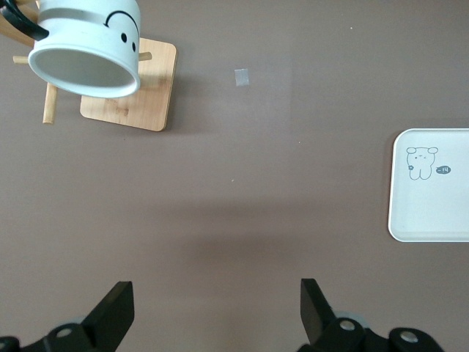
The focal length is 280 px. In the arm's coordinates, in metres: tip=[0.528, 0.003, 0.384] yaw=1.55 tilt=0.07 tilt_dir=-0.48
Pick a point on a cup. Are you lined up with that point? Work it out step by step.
Cup: at (69, 64)
Spot straight below the gripper: (237, 181)
Error right in the image ≈ -0.161 m
Error up in the image ≈ 0.162 m
Image right, in the arm's axes = (cos(yaw), sin(yaw)) = (cos(1.55), sin(1.55)) = (0.021, 1.000)
Image up, in the arm's axes = (-sin(yaw), cos(yaw)) = (-1.000, 0.021)
Move = error right × image right + error up × image up = -0.161 × (0.021, 1.000) + 0.162 × (-1.000, 0.021) = (-0.165, -0.158) m
Target = tip + move = (0.528, 0.003) + (-0.165, -0.158) = (0.363, -0.155) m
Length of the move = √((-0.165)² + (-0.158)²) = 0.228 m
Lined up (within 0.02 m)? 0.228 ≥ 0.02, so no
